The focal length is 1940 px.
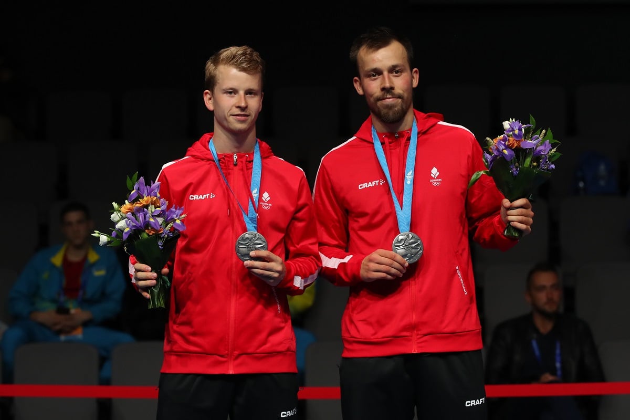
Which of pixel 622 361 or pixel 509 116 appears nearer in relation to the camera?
pixel 622 361

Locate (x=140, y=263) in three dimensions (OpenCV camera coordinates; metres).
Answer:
(-0.59, 0.18, 6.59)

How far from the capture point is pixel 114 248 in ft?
41.9

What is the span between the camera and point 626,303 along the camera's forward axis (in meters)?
11.8

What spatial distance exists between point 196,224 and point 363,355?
742mm

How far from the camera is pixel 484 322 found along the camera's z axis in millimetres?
11930

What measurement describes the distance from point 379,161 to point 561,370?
404 cm

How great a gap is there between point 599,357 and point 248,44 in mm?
6323

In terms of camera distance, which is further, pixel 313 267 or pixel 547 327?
pixel 547 327

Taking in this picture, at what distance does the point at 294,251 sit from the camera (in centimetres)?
699

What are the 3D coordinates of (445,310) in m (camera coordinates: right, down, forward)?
(0.46, 0.35, 6.75)

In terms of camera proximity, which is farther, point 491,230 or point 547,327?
point 547,327

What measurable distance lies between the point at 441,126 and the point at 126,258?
5.78 metres

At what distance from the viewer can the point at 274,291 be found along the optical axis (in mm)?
6797

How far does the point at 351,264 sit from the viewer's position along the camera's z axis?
269 inches

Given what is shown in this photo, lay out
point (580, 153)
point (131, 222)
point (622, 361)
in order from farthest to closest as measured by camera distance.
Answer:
1. point (580, 153)
2. point (622, 361)
3. point (131, 222)

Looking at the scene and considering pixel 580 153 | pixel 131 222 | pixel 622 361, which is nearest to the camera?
pixel 131 222

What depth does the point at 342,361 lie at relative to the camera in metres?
6.93

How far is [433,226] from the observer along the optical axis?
6.84 meters

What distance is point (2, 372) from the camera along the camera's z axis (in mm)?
11055

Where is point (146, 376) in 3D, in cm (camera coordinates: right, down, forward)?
(-92, 91, 1051)

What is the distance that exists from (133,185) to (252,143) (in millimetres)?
544

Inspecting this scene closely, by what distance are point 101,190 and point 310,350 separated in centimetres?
428
